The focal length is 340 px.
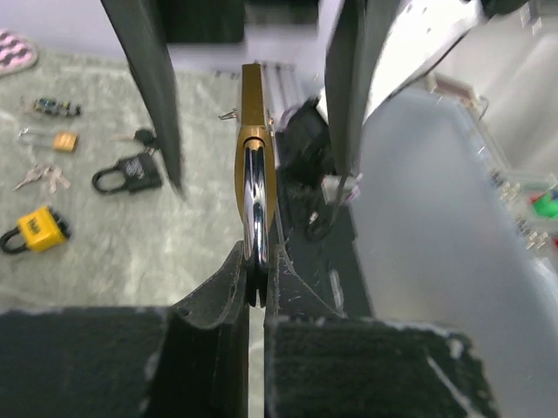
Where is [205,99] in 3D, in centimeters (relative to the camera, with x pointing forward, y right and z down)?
(61.8, -13.2, -20.3)

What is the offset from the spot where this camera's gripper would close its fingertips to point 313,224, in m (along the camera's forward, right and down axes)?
(0.385, 0.061, 0.003)

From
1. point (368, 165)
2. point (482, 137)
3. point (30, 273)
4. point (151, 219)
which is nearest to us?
point (30, 273)

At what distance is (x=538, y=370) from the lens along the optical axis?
526 mm

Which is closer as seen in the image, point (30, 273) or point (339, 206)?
point (30, 273)

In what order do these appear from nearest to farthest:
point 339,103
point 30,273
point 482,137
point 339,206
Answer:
point 339,103 < point 30,273 < point 339,206 < point 482,137

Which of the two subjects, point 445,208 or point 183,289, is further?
point 445,208

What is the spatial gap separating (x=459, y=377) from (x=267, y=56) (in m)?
0.750

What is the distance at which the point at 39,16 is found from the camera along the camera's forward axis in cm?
56.7

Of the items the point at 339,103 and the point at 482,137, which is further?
the point at 482,137

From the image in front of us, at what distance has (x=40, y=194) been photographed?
17.50 inches

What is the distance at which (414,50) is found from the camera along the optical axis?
1.242 feet

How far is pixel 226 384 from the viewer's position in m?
0.061

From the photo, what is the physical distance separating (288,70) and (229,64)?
125mm

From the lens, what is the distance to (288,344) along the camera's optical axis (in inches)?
1.27

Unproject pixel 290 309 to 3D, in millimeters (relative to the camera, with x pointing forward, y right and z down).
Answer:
(78, 3, 23)

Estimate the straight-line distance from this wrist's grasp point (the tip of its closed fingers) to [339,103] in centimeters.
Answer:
7.5

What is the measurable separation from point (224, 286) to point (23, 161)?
19.79 inches

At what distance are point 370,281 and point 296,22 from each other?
0.421 meters

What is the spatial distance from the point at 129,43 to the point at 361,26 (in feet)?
0.281

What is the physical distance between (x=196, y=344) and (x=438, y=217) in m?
0.664

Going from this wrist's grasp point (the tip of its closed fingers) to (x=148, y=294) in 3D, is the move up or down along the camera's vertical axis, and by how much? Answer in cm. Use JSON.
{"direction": "down", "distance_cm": 8.6}

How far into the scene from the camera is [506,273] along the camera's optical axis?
611 mm

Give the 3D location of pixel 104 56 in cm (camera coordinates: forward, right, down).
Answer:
(63.2, -32.5, -29.1)

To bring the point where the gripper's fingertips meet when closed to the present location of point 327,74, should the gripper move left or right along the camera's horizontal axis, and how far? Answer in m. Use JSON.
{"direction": "right", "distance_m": 0.031}

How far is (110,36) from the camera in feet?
1.999

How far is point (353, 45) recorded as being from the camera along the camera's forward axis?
13.6cm
